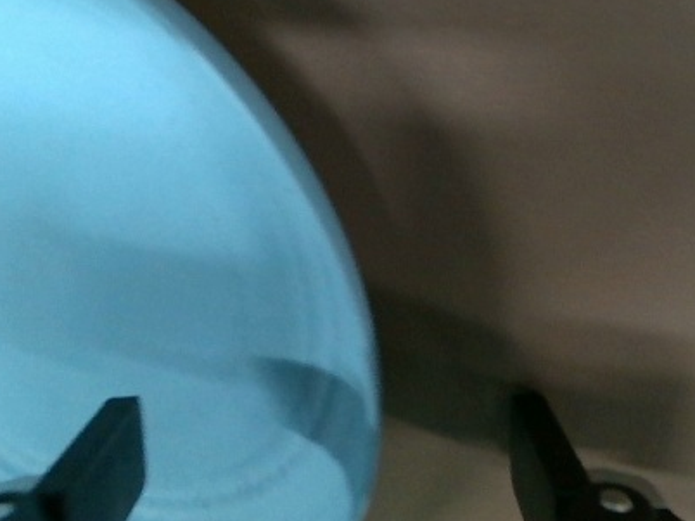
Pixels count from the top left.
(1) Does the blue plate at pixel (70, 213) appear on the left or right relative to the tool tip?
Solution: left
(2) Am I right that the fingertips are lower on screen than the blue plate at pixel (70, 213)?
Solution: yes
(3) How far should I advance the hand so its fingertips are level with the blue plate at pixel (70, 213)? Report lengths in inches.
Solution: about 0.3 in
